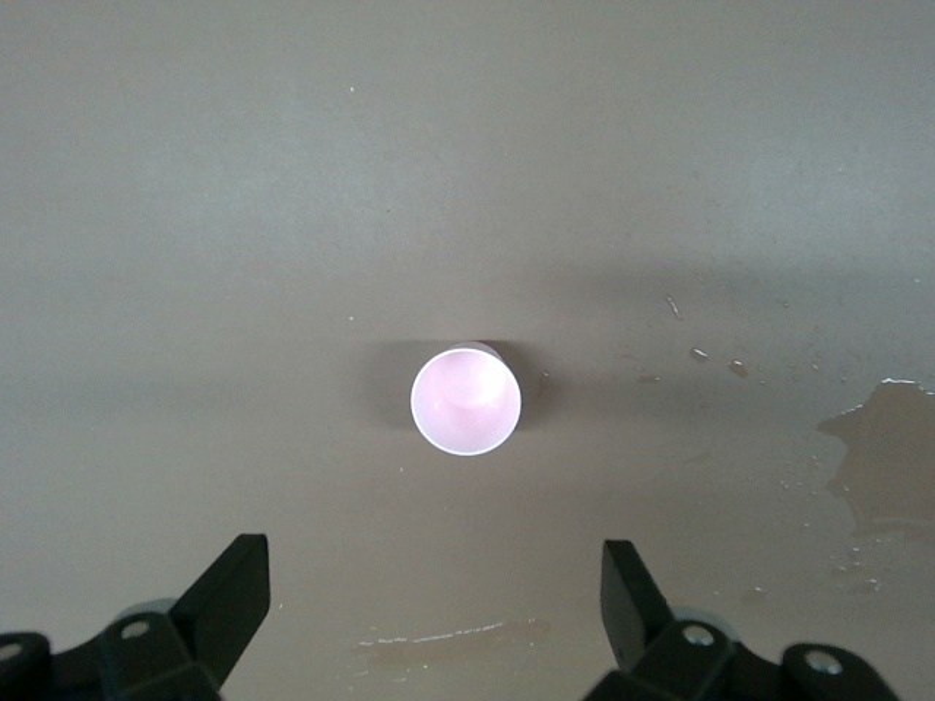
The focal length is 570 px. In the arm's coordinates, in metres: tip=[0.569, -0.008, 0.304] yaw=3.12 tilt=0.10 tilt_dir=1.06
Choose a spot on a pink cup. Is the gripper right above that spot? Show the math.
Pink cup: pixel (465, 397)
Where the gripper would land: (476, 367)
Gap right in the image ~ -0.009 m
Gap up in the image ~ -0.026 m
Image right, in the arm's axes = (cos(yaw), sin(yaw)) = (cos(3.12), sin(3.12)) = (-1.000, 0.022)
Image up, in the arm's axes = (-sin(yaw), cos(yaw)) = (-0.022, -1.000)
Move = gap right * image right + gap up * image up = -0.009 * (-1.000, 0.022) + (-0.026) * (-0.022, -1.000) = (0.010, 0.026) m
Target = tip + move = (0.569, -0.008) + (0.010, 0.026) = (0.579, 0.018) m
Length of the move = sqrt(0.010**2 + 0.026**2) = 0.028 m
Lined up (within 0.02 m)? 0.028 >= 0.02, so no
